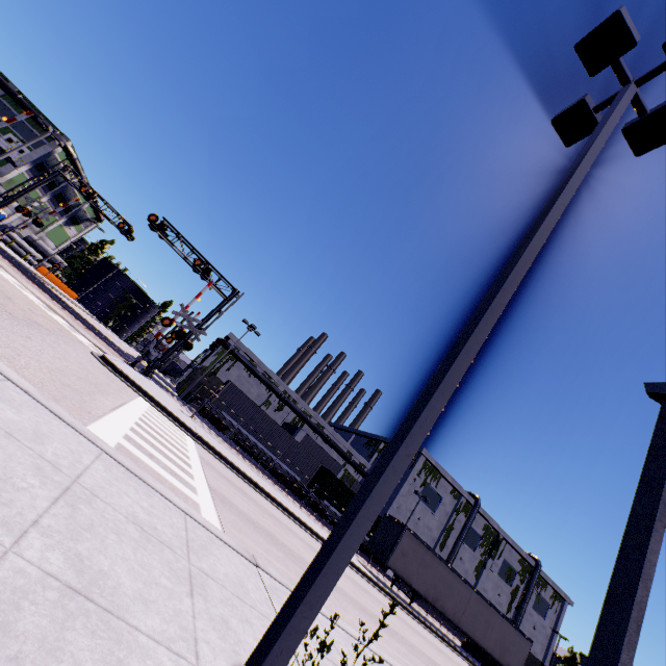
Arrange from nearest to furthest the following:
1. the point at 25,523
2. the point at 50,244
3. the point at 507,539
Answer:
the point at 25,523 → the point at 507,539 → the point at 50,244

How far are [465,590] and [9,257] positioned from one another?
131 feet

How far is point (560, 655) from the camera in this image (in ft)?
182

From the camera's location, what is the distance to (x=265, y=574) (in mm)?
4469

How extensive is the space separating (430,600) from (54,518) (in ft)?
92.7

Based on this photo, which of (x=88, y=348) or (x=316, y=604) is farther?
(x=88, y=348)

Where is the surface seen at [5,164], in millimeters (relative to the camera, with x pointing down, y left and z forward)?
(-20929, 40756, 41469)

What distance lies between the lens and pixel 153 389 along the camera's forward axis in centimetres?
1802

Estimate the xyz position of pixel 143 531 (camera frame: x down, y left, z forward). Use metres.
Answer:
(1.75, 1.68, 2.94)

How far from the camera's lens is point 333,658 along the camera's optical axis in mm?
3691

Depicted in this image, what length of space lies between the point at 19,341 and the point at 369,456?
180 ft

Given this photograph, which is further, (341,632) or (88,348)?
(88,348)

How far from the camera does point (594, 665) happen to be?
3.49 metres

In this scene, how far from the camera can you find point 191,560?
3174 mm

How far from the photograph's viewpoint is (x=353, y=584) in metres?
12.8

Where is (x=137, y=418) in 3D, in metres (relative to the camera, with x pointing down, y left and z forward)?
(2.35, 5.34, 9.11)

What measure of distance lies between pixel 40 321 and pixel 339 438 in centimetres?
4632

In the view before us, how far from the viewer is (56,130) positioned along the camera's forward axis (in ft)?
141

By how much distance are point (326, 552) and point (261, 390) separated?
48.5m

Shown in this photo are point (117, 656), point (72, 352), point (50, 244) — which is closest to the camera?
point (117, 656)

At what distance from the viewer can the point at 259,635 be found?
9.48 feet

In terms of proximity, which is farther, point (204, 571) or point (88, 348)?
point (88, 348)

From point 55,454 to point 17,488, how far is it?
3.03 feet
